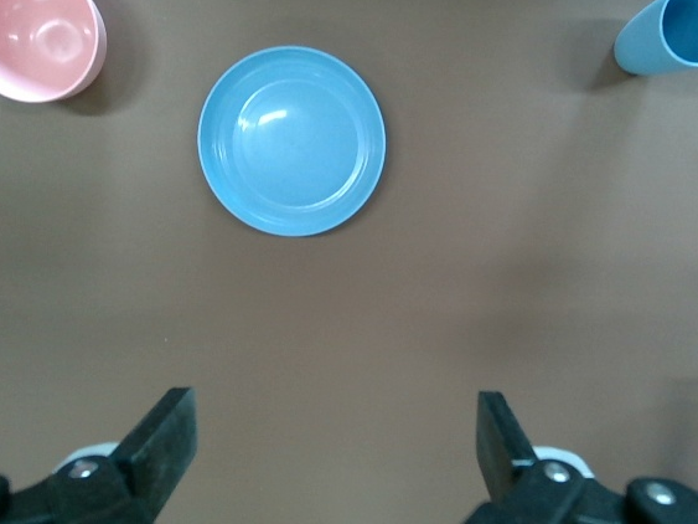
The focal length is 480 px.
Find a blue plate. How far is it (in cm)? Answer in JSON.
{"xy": [290, 126], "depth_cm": 52.6}
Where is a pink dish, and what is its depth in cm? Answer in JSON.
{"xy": [40, 42], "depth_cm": 50.2}
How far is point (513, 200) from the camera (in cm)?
54.6
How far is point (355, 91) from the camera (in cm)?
51.5
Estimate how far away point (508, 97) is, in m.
0.531
